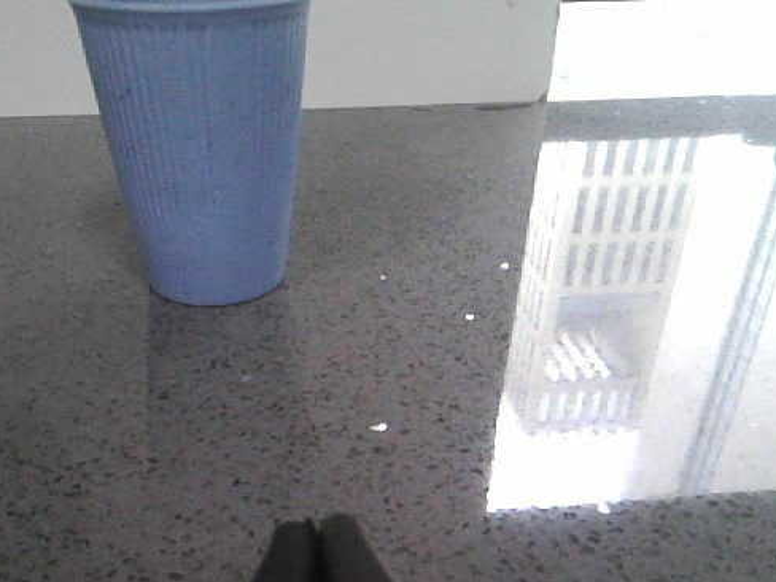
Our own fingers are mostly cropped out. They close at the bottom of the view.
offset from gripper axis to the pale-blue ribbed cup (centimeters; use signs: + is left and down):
(+4, -7)
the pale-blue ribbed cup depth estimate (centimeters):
24
